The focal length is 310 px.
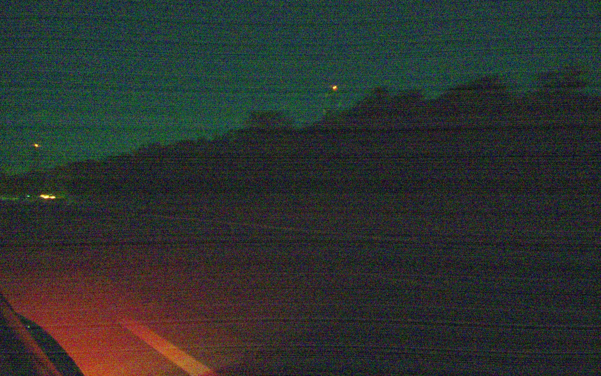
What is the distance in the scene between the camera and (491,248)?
7200 millimetres

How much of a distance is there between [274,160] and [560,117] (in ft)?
155

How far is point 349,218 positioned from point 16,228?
13.5m

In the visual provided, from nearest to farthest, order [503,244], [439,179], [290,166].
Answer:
[503,244] → [439,179] → [290,166]

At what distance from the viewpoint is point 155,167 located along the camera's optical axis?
3005 inches

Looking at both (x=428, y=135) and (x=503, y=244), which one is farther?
(x=428, y=135)

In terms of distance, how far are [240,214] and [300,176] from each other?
113 ft

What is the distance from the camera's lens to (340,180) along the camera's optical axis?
4247 centimetres

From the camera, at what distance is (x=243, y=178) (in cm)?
5215

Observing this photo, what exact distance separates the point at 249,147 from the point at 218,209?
39.6 metres

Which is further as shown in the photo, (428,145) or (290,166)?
(290,166)

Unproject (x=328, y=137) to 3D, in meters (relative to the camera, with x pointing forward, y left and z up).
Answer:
(54.23, -5.65, 8.34)

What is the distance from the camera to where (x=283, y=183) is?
49.6 meters

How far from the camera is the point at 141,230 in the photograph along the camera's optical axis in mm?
11522

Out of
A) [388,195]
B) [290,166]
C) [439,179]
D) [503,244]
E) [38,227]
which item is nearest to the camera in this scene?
[503,244]

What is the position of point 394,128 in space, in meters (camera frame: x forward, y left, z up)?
(38.79, -12.22, 7.03)

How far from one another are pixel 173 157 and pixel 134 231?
58243 mm

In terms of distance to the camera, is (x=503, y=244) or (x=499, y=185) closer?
(x=503, y=244)

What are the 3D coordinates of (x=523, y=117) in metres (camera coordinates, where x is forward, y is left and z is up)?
(32.60, -23.78, 7.09)

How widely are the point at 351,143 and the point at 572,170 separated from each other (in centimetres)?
2482

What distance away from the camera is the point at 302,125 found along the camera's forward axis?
72.0m

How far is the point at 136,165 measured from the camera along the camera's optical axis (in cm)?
7634

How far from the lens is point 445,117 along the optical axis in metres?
34.9
